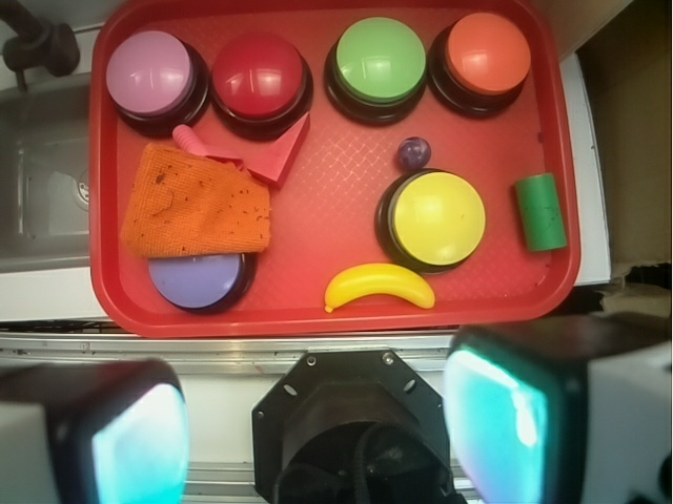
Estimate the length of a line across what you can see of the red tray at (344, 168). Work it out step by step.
Physical size ≈ 41.0 cm
Edges: (90, 169), (572, 169)
Apparent size = 572 - 90 = 482 px
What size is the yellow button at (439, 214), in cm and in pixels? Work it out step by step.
Physical size ≈ 7.0 cm
Edges: (439, 172), (439, 265)
Apparent size = 265 - 172 = 93 px
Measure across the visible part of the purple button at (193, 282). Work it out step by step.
Physical size ≈ 6.3 cm
Edges: (155, 285), (238, 279)
Apparent size = √((238 - 155)² + (285 - 279)²) = 83 px
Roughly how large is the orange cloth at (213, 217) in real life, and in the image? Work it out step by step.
Physical size ≈ 9.7 cm
Edges: (131, 195), (269, 232)
Apparent size = √((269 - 131)² + (232 - 195)²) = 143 px
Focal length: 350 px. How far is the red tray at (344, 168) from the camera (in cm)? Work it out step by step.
Distance from the camera = focal length × physical size / apparent size = 350 × 41.0 / 482 = 29.8 cm
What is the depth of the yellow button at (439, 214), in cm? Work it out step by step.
Distance from the camera = focal length × physical size / apparent size = 350 × 7.0 / 93 = 26.3 cm
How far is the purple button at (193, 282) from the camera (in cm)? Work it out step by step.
Distance from the camera = focal length × physical size / apparent size = 350 × 6.3 / 83 = 26.6 cm
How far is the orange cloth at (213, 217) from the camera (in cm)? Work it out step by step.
Distance from the camera = focal length × physical size / apparent size = 350 × 9.7 / 143 = 23.7 cm
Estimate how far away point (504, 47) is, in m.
0.267
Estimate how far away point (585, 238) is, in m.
0.299
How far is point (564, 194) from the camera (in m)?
0.282
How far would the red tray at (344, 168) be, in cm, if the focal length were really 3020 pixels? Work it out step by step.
Distance from the camera = focal length × physical size / apparent size = 3020 × 41.0 / 482 = 256.9 cm
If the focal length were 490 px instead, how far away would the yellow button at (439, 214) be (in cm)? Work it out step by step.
Distance from the camera = focal length × physical size / apparent size = 490 × 7.0 / 93 = 36.9 cm
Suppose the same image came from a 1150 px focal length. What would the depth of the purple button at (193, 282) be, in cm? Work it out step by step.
Distance from the camera = focal length × physical size / apparent size = 1150 × 6.3 / 83 = 87.3 cm
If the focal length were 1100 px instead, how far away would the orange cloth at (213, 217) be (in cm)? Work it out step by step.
Distance from the camera = focal length × physical size / apparent size = 1100 × 9.7 / 143 = 74.6 cm
